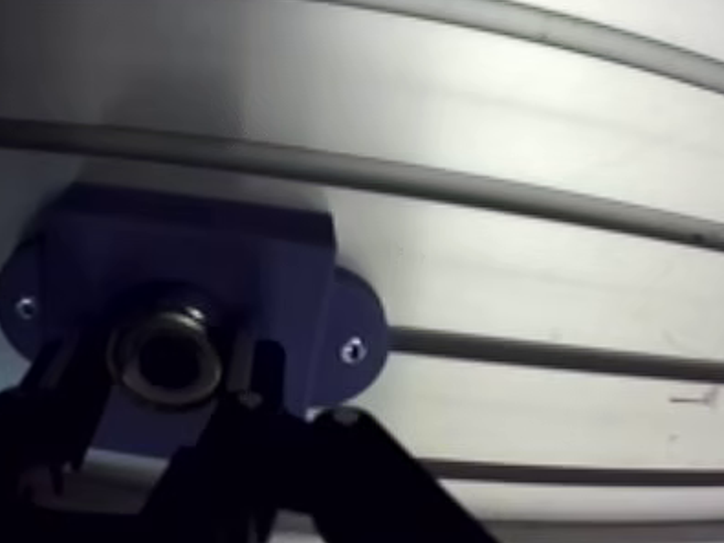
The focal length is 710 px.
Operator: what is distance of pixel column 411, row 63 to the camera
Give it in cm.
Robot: Roughly 18.1 centimeters.
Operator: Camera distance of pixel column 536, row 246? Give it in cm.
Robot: Depth: 20.6 centimeters.
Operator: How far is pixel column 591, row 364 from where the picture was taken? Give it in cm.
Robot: 22.9 centimeters from the camera.
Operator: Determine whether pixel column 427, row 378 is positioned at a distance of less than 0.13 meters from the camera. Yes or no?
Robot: No
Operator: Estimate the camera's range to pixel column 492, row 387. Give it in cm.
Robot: Depth: 22.6 centimeters.
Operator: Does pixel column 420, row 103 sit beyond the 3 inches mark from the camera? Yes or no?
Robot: Yes
